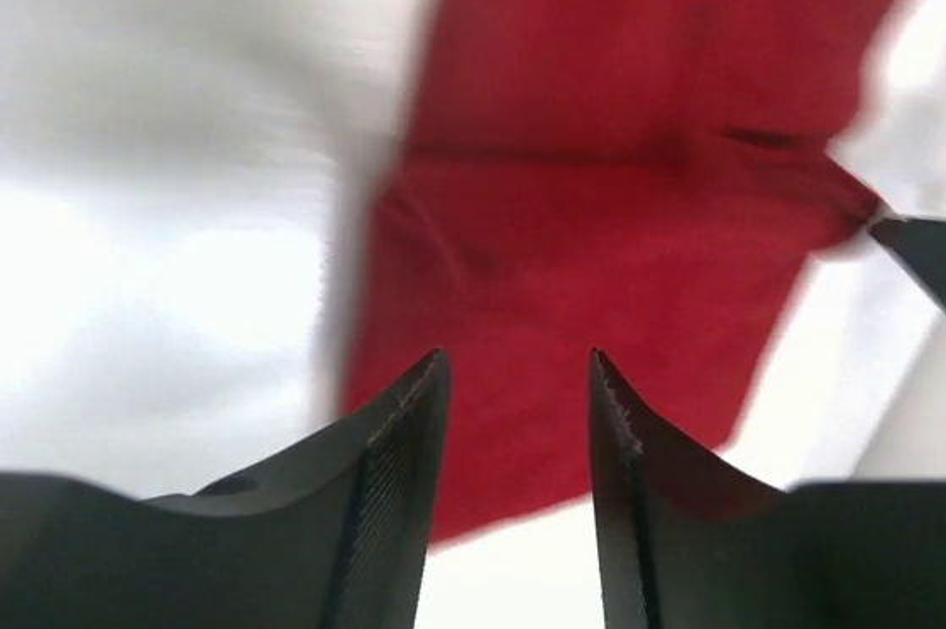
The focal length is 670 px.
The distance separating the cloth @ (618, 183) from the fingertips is 4.6 inches.
